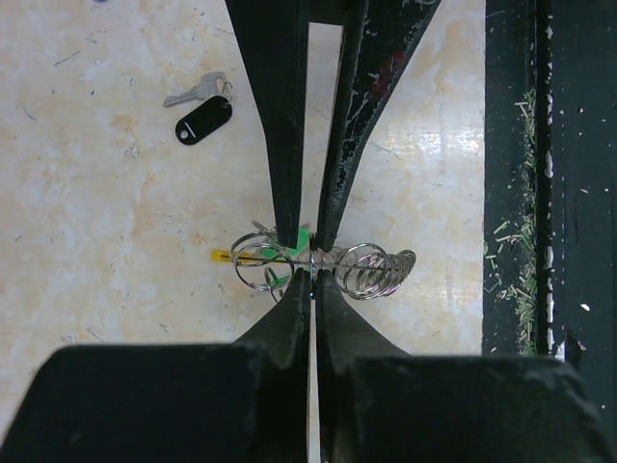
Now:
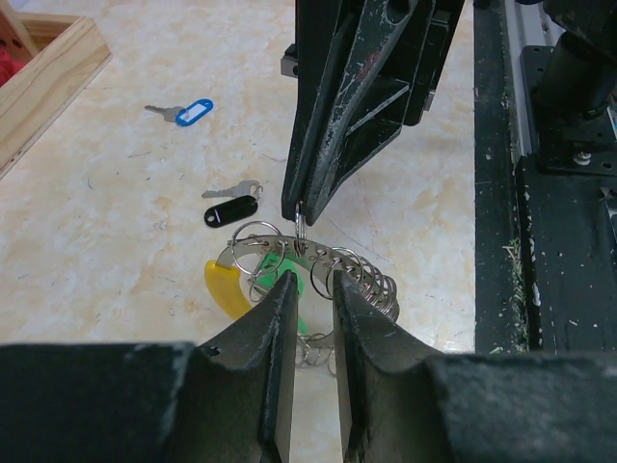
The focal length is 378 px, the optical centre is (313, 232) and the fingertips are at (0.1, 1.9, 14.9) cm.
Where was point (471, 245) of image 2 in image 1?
[481, 114]
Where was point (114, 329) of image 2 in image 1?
[133, 275]
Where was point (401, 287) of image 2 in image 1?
[406, 181]
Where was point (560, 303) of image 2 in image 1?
[574, 169]
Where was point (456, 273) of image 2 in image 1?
[464, 153]
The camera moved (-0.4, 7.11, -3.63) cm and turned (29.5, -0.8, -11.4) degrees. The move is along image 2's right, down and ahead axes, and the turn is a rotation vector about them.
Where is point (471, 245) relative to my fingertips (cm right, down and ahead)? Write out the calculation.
Match in image 1: (481, 114)
Lens distortion: small
Without the rotation = (481, 114) rotated by (-29.5, 0.8, 11.4) degrees = (487, 349)
Shift in y = 349 - 245 = 104 px
Pixels from centre = 349 - 232 = 117 px
Depth = (focal length * move down - pixels from centre * move ahead) / shift = (378 * 7.11 - 117 * (-3.63)) / 104 = (2687.58 - (-424.71)) / 104 = 3112.29 / 104 = 29.9 cm
Right of the camera ~ 12.7 cm
Down from the camera ~ 1.1 cm
From the fingertips = (right, down, depth) - fingertips = (12.7, 1.1, 29.9) - (0.1, 1.9, 14.9) = (12.6, -0.8, 15.0) cm
Is that point where the fingertips would close? no
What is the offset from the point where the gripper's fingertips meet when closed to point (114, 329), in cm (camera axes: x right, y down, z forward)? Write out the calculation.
Match in image 1: (133, 275)
Lens distortion: small
Without the rotation = (133, 275) rotated by (-29.5, 0.8, 11.4) degrees = (78, 455)
Shift in y = 455 - 329 = 126 px
Pixels from centre = 455 - 232 = 223 px
Depth = (focal length * move down - pixels from centre * move ahead) / shift = (378 * 7.11 - 223 * (-3.63)) / 126 = (2687.58 - (-809.49)) / 126 = 3497.07 / 126 = 27.8 cm
Right of the camera ~ -14.8 cm
Down from the camera ~ 7.2 cm
From the fingertips = (right, down, depth) - fingertips = (-14.8, 7.2, 27.8) - (0.1, 1.9, 14.9) = (-14.9, 5.3, 12.9) cm
Is that point where the fingertips would close? no
